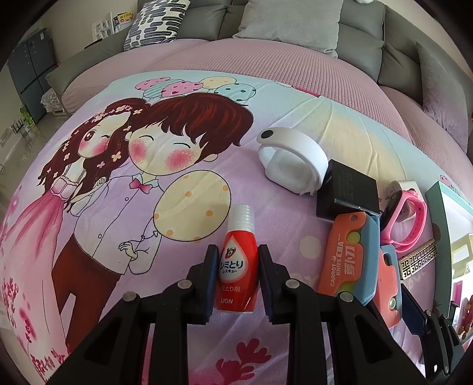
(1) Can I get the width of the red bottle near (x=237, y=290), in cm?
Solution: 2cm
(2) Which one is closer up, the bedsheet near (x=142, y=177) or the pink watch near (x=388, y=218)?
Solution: the pink watch
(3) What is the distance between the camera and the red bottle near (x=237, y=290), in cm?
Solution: 9cm
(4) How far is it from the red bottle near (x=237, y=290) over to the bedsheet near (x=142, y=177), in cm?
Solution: 13cm
